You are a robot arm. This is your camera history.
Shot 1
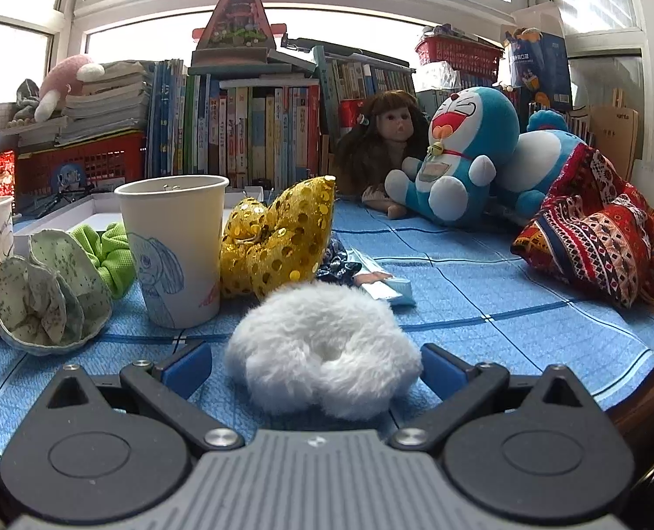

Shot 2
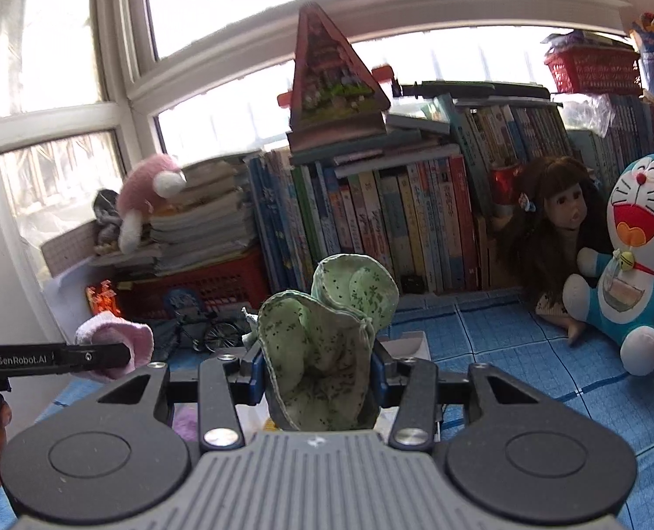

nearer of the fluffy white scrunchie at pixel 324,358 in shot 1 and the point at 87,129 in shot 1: the fluffy white scrunchie at pixel 324,358 in shot 1
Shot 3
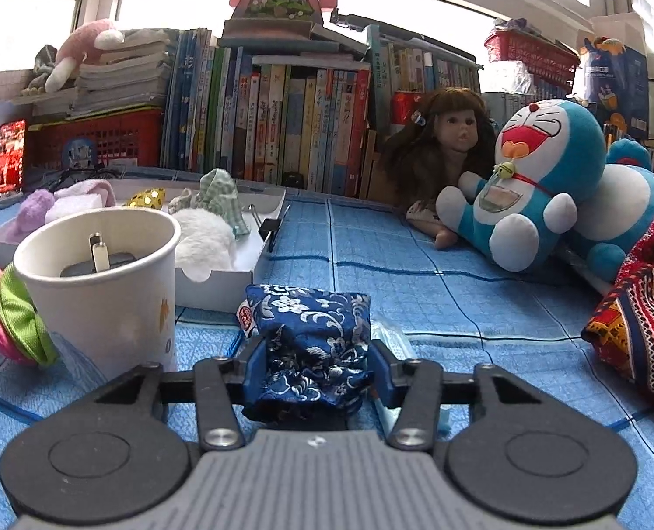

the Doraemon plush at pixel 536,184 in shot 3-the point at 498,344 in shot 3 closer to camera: the point at 498,344 in shot 3
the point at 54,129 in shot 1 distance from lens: 0.455 m
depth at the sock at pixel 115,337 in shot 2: 0.203 m
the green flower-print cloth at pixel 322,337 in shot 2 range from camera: 0.121 m
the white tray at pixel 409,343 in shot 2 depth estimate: 0.398 m
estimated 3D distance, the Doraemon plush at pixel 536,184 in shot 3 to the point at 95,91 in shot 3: 0.701 m
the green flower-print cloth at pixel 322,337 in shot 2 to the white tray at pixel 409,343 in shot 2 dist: 0.306 m
